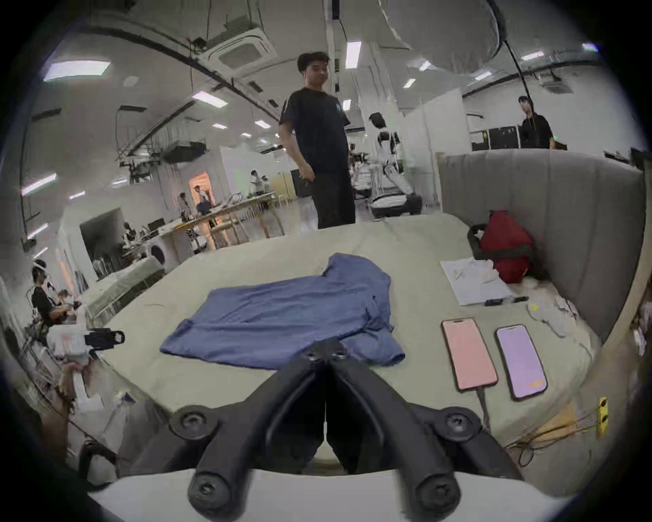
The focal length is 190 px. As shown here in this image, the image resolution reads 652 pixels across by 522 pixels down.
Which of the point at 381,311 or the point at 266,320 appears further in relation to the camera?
the point at 266,320

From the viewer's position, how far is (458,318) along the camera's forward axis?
33.7 centimetres

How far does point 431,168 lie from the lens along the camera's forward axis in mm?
2781

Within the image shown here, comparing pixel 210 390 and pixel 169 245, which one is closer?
pixel 210 390

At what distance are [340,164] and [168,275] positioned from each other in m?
1.51

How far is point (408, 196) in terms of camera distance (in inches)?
92.04

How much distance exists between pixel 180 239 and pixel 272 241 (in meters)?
2.35

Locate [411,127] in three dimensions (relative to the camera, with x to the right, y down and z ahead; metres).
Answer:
(1.646, -2.576, 2.886)

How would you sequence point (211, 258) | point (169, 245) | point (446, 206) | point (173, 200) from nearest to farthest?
1. point (446, 206)
2. point (211, 258)
3. point (169, 245)
4. point (173, 200)

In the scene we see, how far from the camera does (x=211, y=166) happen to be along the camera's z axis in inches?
236.30

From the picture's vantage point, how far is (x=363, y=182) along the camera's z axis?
480.5 centimetres

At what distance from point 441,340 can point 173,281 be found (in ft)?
4.60

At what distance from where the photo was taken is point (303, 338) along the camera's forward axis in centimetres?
39.3

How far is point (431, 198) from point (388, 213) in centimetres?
137.0

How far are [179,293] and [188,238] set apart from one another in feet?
8.40

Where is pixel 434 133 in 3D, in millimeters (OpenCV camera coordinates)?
(1723, -2033, 2294)

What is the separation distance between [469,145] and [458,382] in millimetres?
2735

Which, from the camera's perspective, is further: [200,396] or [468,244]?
[468,244]

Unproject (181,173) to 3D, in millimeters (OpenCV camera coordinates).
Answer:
(-5824, -3515, 5787)

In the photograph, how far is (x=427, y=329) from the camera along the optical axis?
1.137ft

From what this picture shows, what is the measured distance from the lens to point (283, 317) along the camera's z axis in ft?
1.57

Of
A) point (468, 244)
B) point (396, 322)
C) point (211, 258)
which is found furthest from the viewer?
point (211, 258)

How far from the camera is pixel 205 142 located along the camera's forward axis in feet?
18.56
